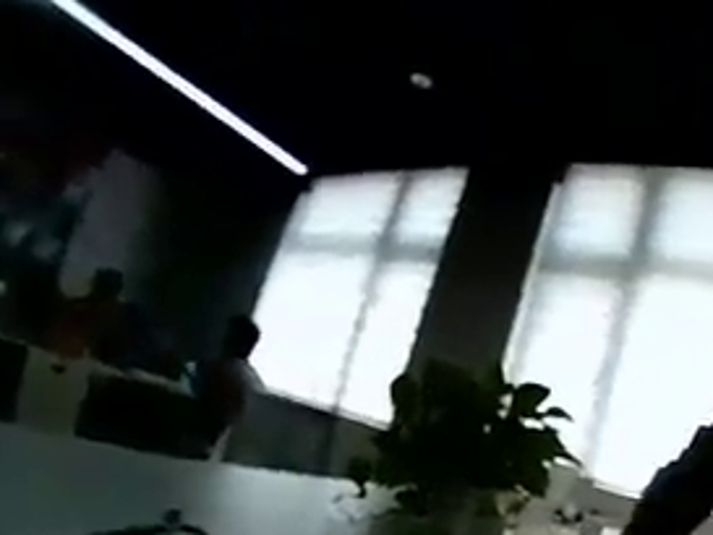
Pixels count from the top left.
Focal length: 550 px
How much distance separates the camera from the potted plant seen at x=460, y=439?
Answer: Around 1.02 metres.
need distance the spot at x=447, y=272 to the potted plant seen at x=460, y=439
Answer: It comes to 2.51 metres.
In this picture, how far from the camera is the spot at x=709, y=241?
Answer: I'd estimate 2.44 metres.
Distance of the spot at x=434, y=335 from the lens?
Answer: 3.34 metres from the camera.
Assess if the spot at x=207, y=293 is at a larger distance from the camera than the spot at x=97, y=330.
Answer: yes
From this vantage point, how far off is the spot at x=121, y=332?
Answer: Close to 3.30 metres.
